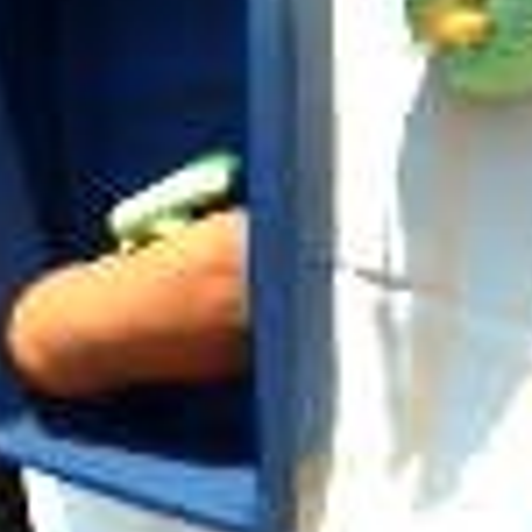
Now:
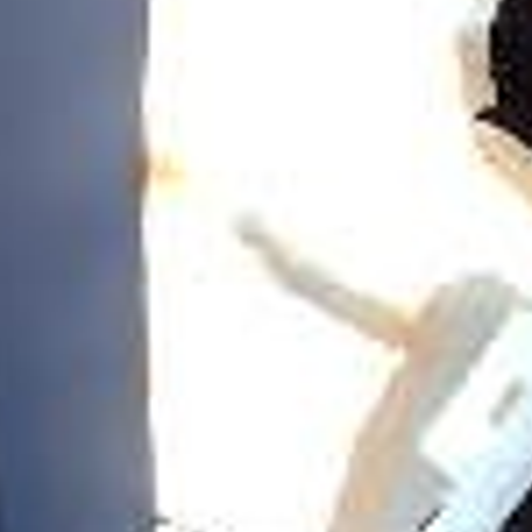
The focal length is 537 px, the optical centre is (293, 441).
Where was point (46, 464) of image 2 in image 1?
[303, 177]
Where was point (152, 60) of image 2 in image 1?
[335, 23]
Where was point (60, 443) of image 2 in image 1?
[307, 174]
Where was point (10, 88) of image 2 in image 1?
[301, 17]
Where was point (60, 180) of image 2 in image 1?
[311, 60]
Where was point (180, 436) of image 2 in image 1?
[351, 209]
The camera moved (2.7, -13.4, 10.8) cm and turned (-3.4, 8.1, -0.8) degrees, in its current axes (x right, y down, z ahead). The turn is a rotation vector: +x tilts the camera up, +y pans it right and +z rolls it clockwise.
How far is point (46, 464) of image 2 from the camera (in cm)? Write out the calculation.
Same point in image 1: (303, 177)
Lens distortion: too large to triangulate
Estimated depth ≈ 10.6 cm
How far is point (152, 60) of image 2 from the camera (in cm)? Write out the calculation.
Same point in image 1: (335, 23)
Lens distortion: too large to triangulate
Estimated depth ≈ 11.0 cm
